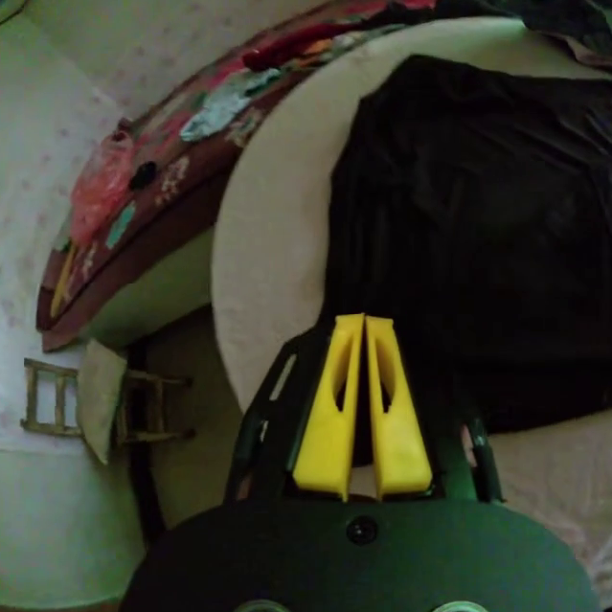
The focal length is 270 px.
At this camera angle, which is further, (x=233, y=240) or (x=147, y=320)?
(x=147, y=320)

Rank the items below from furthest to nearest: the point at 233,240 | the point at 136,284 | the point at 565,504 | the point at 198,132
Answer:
the point at 136,284 > the point at 198,132 > the point at 233,240 > the point at 565,504

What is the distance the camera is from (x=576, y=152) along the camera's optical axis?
6.90 inches

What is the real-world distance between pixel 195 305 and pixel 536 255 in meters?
1.373

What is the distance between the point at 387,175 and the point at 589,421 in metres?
0.314

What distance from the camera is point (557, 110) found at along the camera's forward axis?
0.196 meters

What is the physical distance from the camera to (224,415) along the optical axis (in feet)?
4.311

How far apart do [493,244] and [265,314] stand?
242mm

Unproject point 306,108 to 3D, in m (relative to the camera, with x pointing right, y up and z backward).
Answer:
(-0.016, 0.362, -0.426)

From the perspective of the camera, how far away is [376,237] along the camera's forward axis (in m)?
0.255

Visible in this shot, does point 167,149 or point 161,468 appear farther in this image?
point 161,468

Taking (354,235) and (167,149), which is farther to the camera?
(167,149)

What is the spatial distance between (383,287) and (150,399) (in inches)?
75.74

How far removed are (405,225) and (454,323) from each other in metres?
0.109

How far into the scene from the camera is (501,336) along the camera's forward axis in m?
0.170

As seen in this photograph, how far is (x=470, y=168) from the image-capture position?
0.233m

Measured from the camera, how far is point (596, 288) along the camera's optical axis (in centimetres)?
13.6

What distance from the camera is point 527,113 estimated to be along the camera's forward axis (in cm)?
21.7

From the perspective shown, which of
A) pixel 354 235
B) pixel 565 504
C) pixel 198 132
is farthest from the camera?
pixel 198 132

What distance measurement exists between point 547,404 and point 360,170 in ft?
0.990

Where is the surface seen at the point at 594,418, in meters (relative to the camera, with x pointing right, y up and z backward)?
(0.221, -0.089, -0.115)

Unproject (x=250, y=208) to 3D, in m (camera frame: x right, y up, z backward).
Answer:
(-0.084, 0.140, -0.379)

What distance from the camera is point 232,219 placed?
390 mm
